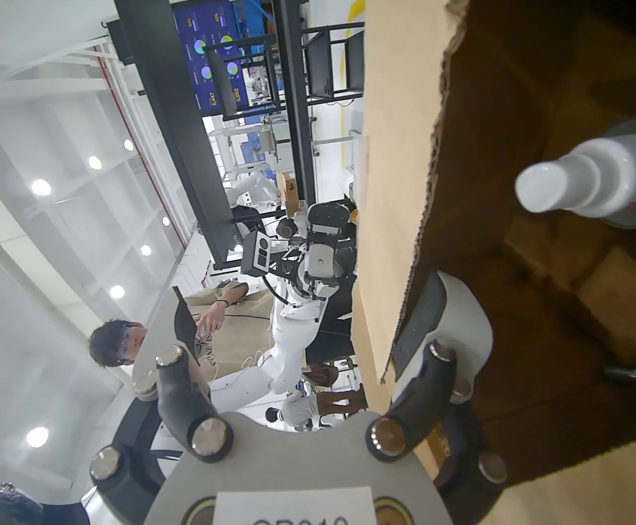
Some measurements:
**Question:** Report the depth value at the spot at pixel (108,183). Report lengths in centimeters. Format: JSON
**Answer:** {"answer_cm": 410.8}

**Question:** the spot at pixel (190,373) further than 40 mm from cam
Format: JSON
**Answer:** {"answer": true}

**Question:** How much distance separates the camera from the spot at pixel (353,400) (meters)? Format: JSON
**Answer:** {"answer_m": 2.443}

